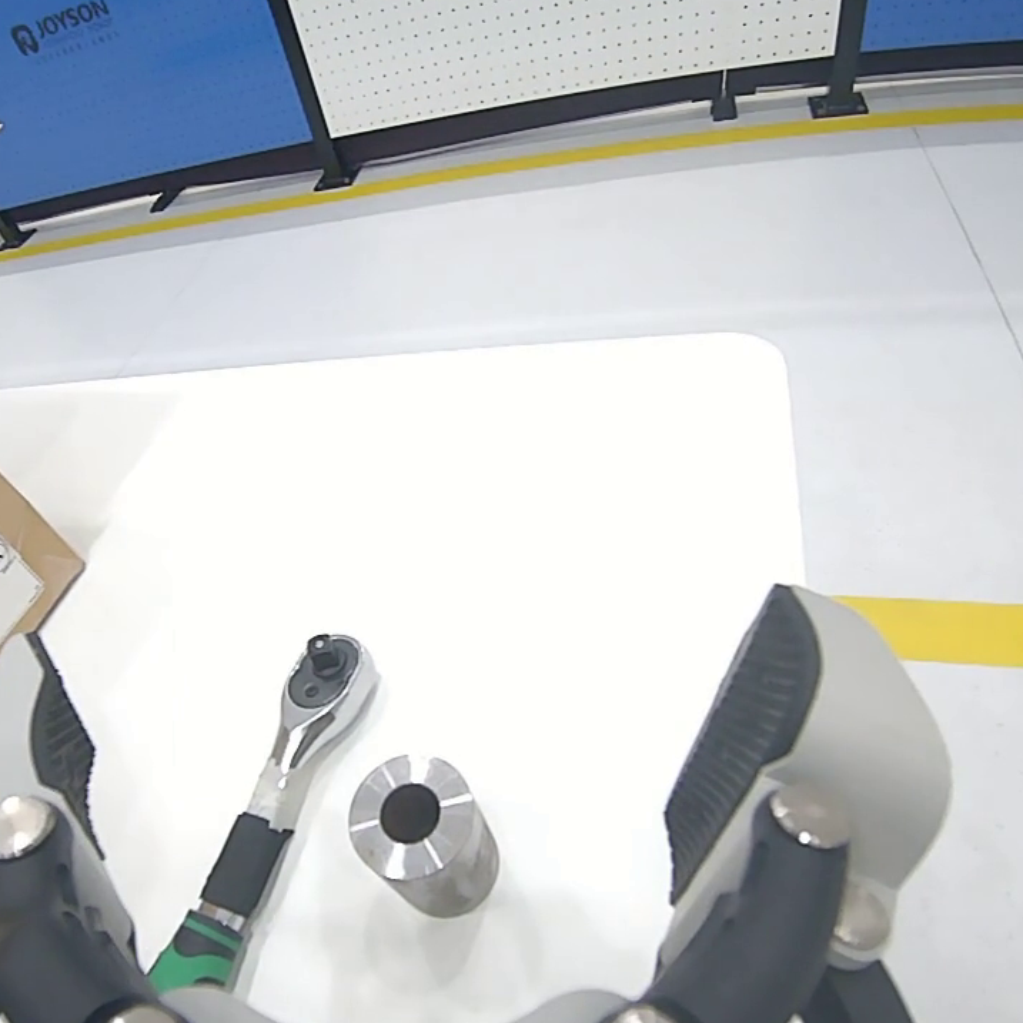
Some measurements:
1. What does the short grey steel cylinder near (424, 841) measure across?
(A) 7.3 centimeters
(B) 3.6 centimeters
B
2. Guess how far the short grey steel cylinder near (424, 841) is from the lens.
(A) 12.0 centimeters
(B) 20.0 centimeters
B
